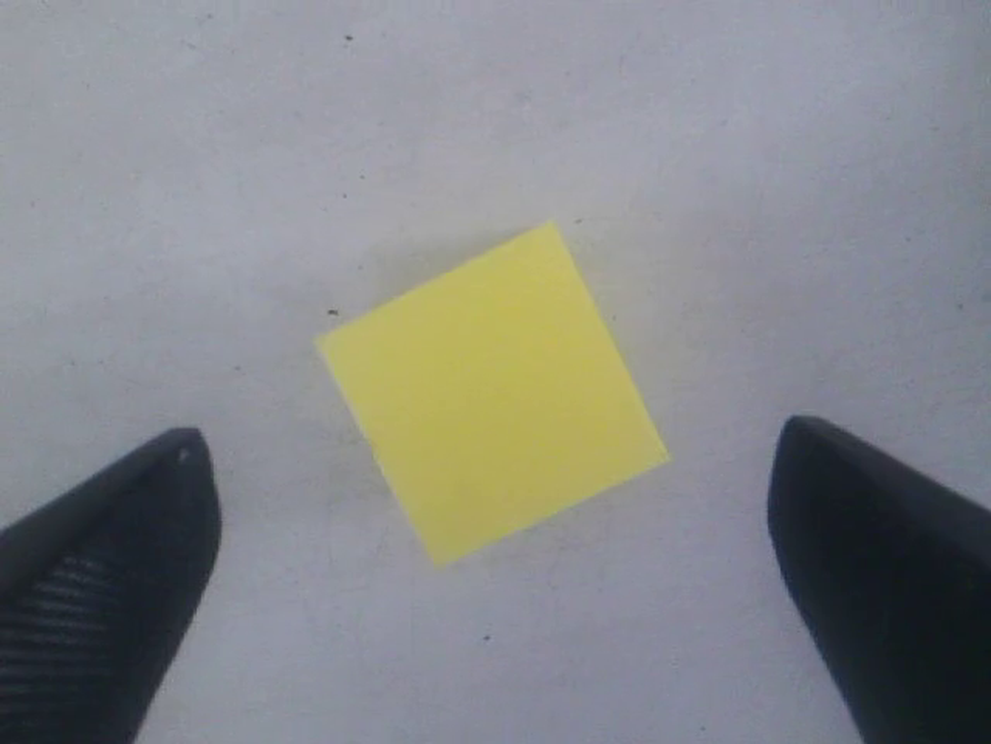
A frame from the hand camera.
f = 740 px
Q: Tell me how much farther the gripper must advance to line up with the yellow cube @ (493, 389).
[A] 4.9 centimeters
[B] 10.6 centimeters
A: A
